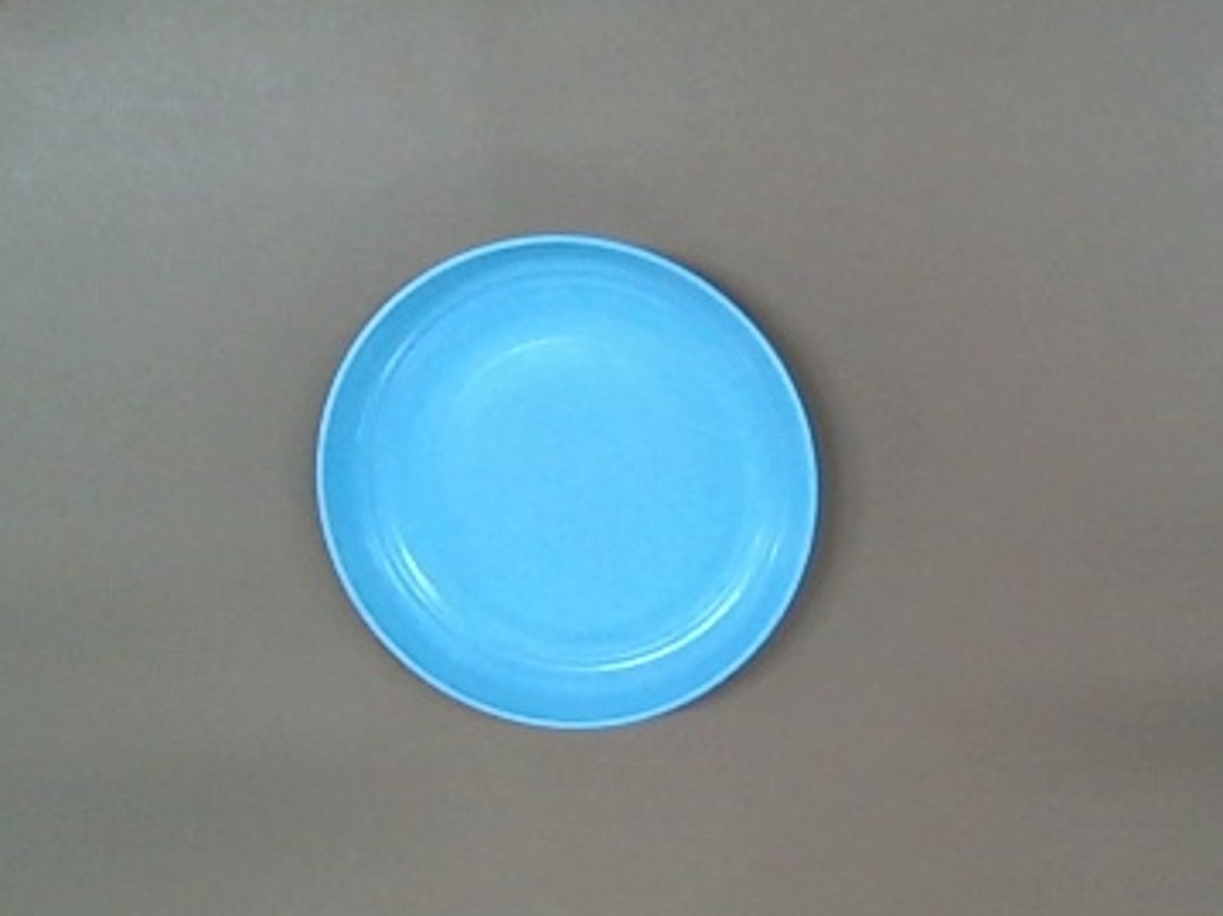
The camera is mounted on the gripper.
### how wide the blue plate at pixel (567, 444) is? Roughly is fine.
About 20 cm, judging by the image.

